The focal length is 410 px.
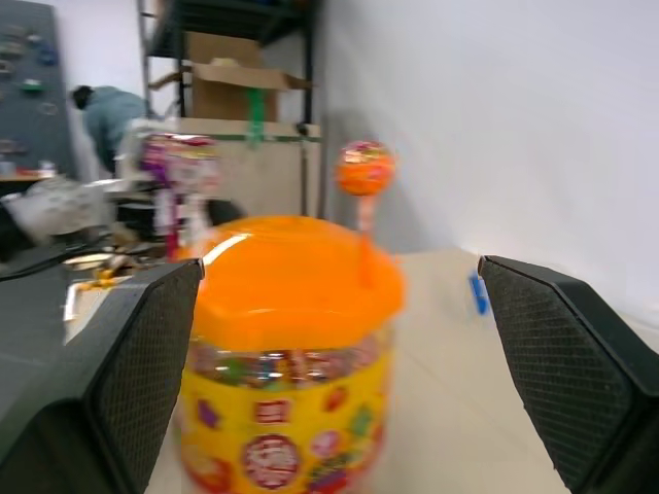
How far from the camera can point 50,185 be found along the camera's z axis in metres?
0.411

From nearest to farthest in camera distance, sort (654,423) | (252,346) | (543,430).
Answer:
(654,423), (543,430), (252,346)

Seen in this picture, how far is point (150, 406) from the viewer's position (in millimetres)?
70

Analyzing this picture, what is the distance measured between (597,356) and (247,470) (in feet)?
0.642

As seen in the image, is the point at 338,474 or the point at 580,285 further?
the point at 338,474

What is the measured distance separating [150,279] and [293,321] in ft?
0.362

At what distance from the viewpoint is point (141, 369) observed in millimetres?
67

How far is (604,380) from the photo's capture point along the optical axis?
62mm

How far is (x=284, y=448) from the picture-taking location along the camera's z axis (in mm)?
206

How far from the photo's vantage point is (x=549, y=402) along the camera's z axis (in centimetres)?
7.4

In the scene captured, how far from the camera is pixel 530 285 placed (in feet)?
0.259

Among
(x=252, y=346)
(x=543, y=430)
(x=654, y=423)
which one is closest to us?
(x=654, y=423)

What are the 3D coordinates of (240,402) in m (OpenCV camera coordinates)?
(-0.040, 0.077, 0.196)

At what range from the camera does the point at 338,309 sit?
0.628ft

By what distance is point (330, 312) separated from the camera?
0.189 meters

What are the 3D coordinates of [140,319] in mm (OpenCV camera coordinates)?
(-31, 12, 68)

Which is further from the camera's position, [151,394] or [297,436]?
[297,436]

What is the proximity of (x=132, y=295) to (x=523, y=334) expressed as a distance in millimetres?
76

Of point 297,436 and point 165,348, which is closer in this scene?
point 165,348

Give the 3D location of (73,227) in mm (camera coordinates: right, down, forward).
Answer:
(-255, -18, 411)

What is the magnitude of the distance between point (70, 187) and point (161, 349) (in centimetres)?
41.7

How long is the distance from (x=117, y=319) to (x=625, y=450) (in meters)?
0.081

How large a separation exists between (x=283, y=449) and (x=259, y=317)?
0.076 metres
